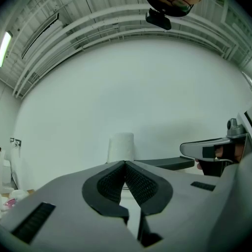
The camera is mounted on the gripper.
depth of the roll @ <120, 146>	217 millimeters
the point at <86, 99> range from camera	446 millimeters
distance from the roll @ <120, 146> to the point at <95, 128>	216 millimeters
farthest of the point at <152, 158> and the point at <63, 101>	the point at <63, 101>
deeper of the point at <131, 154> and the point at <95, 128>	the point at <95, 128>
